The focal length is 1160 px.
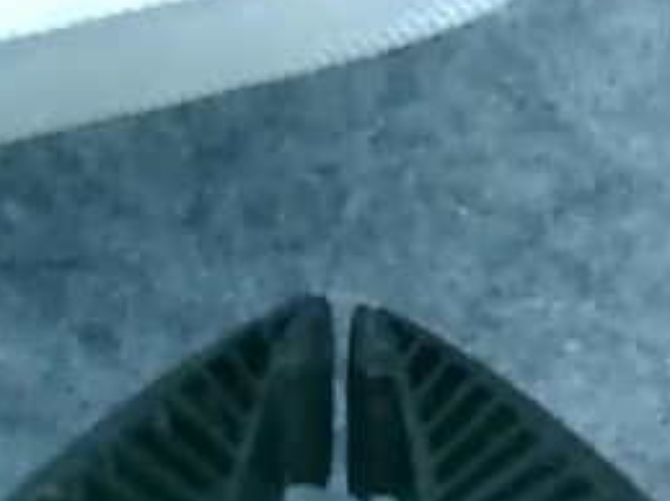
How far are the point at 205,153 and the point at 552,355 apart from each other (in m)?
0.047

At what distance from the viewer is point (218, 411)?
11.1 cm

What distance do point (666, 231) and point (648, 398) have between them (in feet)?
0.064

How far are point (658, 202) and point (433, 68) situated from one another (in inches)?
1.22

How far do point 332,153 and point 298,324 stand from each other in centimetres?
2.5

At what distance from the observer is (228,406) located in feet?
0.369

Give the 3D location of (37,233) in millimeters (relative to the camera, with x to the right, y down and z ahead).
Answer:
(-35, -2, 141)

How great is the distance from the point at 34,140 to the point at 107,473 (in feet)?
0.181

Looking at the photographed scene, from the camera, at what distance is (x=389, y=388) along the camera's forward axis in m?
0.114

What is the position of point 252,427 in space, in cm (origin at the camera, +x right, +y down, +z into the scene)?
(-0.7, 1.6, 10.9)

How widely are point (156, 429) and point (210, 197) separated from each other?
39mm

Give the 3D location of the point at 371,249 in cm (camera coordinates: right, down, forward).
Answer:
(0.4, 0.0, 13.8)

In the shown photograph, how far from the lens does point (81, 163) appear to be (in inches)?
5.57

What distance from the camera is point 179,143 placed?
5.52 inches

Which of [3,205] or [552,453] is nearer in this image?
[552,453]

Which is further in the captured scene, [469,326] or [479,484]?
[469,326]

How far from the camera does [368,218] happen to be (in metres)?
0.138

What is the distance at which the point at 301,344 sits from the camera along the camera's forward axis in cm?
11.9

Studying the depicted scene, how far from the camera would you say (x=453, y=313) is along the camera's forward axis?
13.7 centimetres

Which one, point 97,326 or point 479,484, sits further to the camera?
point 97,326

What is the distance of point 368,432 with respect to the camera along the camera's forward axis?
0.115m
